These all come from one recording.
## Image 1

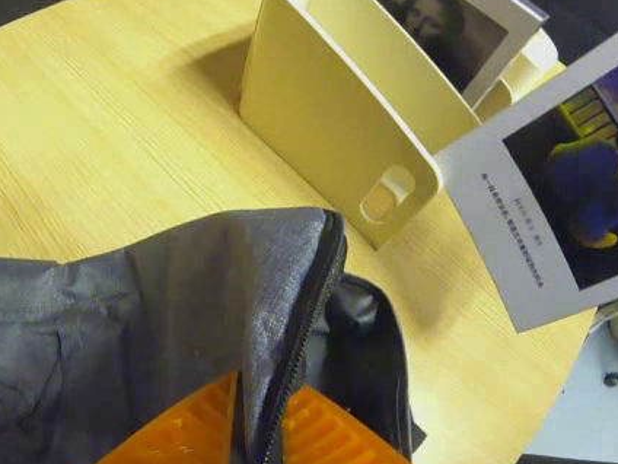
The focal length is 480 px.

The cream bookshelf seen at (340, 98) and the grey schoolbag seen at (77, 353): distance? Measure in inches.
11.8 in
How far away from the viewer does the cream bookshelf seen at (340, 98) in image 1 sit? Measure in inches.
14.1 in
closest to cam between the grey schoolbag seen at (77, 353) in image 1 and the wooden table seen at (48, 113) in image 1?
the grey schoolbag
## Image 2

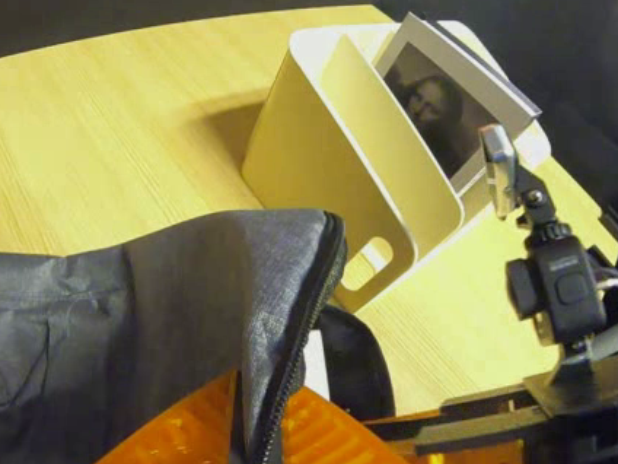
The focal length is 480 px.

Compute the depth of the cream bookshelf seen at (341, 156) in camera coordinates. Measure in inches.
15.3 in
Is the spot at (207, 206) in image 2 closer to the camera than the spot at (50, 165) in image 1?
no
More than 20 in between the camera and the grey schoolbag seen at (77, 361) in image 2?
no
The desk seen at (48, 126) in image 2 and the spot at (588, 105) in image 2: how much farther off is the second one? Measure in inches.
27.0 in
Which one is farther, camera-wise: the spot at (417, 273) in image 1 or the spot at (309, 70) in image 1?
the spot at (417, 273) in image 1
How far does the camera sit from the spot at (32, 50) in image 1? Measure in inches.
17.5 in
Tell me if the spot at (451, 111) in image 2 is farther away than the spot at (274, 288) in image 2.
yes
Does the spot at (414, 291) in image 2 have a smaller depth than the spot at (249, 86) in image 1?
no
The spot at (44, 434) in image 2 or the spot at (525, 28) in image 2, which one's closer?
the spot at (44, 434) in image 2
